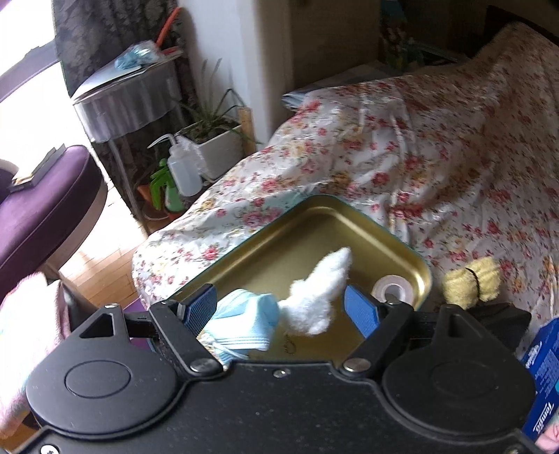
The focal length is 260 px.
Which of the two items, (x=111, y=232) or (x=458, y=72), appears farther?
(x=111, y=232)

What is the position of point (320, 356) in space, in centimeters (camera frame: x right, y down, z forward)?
(4.1, 13.9, 25.8)

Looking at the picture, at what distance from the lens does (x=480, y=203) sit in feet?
1.130

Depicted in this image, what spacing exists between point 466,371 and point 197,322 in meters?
0.105

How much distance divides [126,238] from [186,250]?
717 millimetres

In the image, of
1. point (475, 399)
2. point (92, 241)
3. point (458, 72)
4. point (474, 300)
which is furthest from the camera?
point (92, 241)

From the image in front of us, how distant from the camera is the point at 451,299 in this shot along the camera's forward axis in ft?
0.838

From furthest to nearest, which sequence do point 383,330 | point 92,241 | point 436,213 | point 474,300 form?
point 92,241 → point 436,213 → point 474,300 → point 383,330

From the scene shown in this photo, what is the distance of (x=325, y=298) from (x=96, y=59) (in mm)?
966

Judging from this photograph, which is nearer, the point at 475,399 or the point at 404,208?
the point at 475,399

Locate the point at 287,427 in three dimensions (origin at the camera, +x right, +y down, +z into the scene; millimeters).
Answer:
(1, 41, 42)

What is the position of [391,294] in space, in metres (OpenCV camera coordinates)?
(0.123, 0.075, 0.271)

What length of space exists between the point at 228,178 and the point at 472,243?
424 mm

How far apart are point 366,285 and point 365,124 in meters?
0.229

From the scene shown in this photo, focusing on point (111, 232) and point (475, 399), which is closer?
point (475, 399)

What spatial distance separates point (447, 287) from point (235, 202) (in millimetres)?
307

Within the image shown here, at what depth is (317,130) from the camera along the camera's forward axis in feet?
1.209

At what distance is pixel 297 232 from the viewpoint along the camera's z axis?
35.7 centimetres

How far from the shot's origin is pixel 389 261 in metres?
0.314

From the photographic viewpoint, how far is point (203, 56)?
1.821 feet

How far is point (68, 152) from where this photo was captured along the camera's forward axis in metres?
0.642

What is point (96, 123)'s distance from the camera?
52.2 cm

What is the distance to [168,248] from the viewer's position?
369 mm
